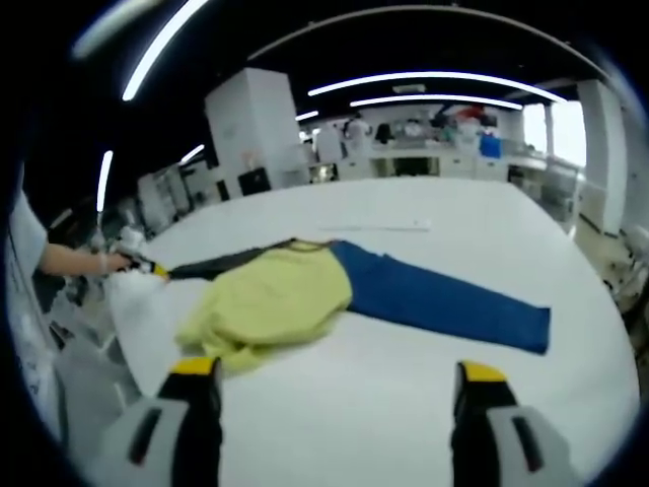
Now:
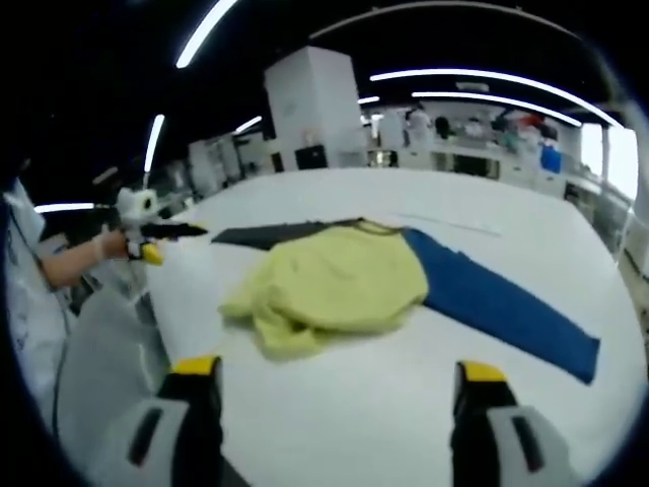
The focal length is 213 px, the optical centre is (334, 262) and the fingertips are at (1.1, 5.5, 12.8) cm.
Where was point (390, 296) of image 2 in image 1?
[317, 307]
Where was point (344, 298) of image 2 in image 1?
[275, 315]
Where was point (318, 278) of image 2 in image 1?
[255, 300]
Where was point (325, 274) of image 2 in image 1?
[260, 295]
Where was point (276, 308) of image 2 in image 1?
[217, 332]
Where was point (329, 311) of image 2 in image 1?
[262, 329]
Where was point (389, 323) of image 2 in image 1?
[316, 331]
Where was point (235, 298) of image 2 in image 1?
[187, 328]
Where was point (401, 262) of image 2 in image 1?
[328, 274]
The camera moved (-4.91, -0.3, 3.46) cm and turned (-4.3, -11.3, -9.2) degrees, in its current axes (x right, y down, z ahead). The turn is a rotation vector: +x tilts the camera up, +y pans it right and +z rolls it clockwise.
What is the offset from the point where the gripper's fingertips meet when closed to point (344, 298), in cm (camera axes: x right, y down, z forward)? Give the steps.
In image 1: (275, 315)
Lens distortion: too large to triangulate
Estimated depth ≈ 28.6 cm
Right of the camera = (x - centre x) · depth / focal length = (344 - 334) · 28.6 / 213 = 1.3 cm
Down from the camera = (y - centre y) · depth / focal length = (298 - 262) · 28.6 / 213 = 4.8 cm
From the fingertips = (right, down, depth) - fingertips = (1.3, 4.8, 28.6) - (1.1, 5.5, 12.8) = (0.2, -0.7, 15.8) cm
Between the fingers? no
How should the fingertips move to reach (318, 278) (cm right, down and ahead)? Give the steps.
In image 1: (255, 300)
Lens distortion: too large to triangulate
Estimated depth ≈ 34.2 cm
Right of the camera = (x - centre x) · depth / focal length = (318 - 334) · 34.2 / 213 = -2.6 cm
Down from the camera = (y - centre y) · depth / focal length = (278 - 262) · 34.2 / 213 = 2.6 cm
From the fingertips = (right, down, depth) - fingertips = (-2.6, 2.6, 34.2) - (1.1, 5.5, 12.8) = (-3.7, -2.9, 21.4) cm
Between the fingers? no
